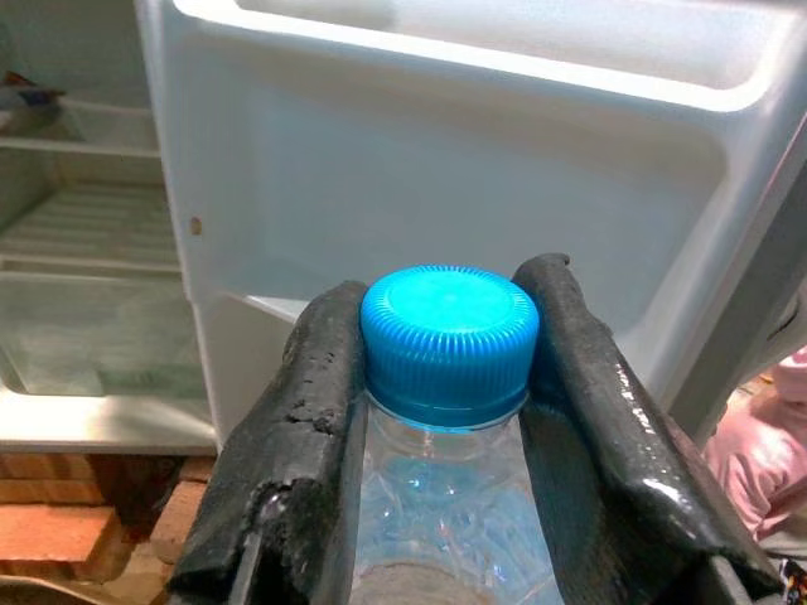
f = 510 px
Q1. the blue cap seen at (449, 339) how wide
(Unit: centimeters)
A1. 2.7 cm

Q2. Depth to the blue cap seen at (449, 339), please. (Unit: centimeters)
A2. 7.4 cm

